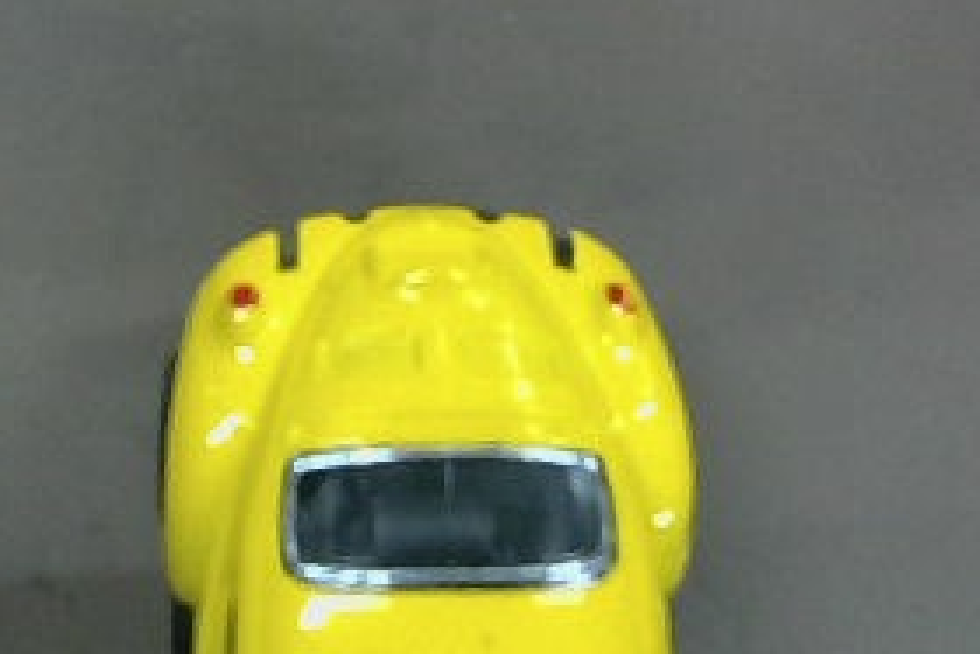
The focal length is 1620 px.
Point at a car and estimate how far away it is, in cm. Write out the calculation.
Location: (428, 480)
Edge pixels: (187, 640), (670, 640)
Span in the image = 670 − 187 = 483 px
Actual span ≈ 4.1 cm
Distance from the camera = focal length × actual span / span in the image = 1620 × 4.1 / 483 = 13.8 cm
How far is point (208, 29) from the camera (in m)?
0.164
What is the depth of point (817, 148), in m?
0.170
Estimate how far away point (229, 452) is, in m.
0.142
